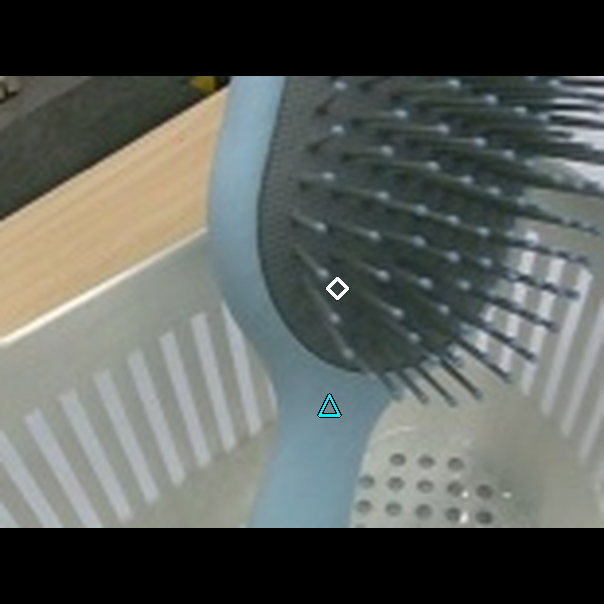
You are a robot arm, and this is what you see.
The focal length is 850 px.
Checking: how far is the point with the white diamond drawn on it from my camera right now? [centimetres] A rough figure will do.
15 centimetres
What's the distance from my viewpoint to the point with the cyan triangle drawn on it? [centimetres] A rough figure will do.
16 centimetres
